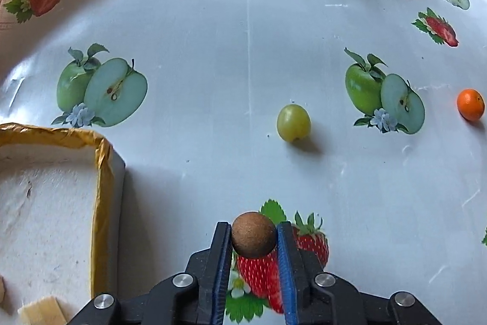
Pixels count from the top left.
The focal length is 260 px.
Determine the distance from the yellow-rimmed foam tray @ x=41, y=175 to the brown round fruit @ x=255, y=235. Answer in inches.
6.7 in.
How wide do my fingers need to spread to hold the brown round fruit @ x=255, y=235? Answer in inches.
0.8 in.
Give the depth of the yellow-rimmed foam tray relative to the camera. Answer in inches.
6.1 in.
